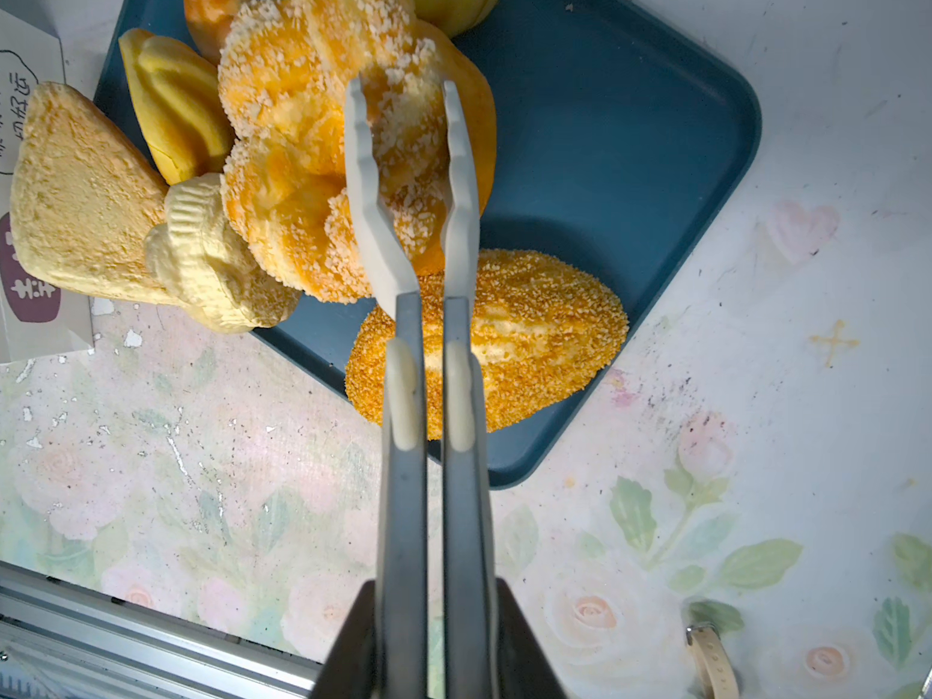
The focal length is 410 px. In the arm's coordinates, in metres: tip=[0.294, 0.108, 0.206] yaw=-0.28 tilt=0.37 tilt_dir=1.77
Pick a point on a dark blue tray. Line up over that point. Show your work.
Dark blue tray: pixel (622, 116)
Going straight down, the gripper lands at: (474, 404)
Gap right in the picture ≈ 0.084 m
Gap up in the picture ≈ 0.166 m
Picture right, in the arm's axes = (cos(yaw), sin(yaw)) = (cos(-0.28), sin(-0.28)) = (0.961, -0.276)
Picture up, in the arm's axes = (-sin(yaw), cos(yaw)) = (0.276, 0.961)
Move = gap right × picture right + gap up × picture up = 0.084 × (0.961, -0.276) + 0.166 × (0.276, 0.961) = (0.127, 0.136) m
Goal = tip + move = (0.294, 0.108) + (0.127, 0.136) = (0.421, 0.244) m
Distance to move = √(0.127² + 0.136²) = 0.186 m
Lined up before moving (within 0.02 m)? 0.186 ≥ 0.02, so no
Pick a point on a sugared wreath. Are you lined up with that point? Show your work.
Sugared wreath: pixel (303, 178)
Going straight down, the gripper lands at: (474, 404)
Gap right in the picture ≈ -0.060 m
Gap up in the picture ≈ 0.110 m
Picture right, in the arm's axes = (cos(yaw), sin(yaw)) = (cos(-0.28), sin(-0.28)) = (0.961, -0.276)
Picture up, in the arm's axes = (-sin(yaw), cos(yaw)) = (0.276, 0.961)
Move = gap right × picture right + gap up × picture up = -0.060 × (0.961, -0.276) + 0.110 × (0.276, 0.961) = (-0.027, 0.122) m
Goal = tip + move = (0.294, 0.108) + (-0.027, 0.122) = (0.267, 0.230) m
Distance to move = √((-0.027)² + 0.122²) = 0.125 m
Lined up (within 0.02 m)? 0.125 ≥ 0.02, so no
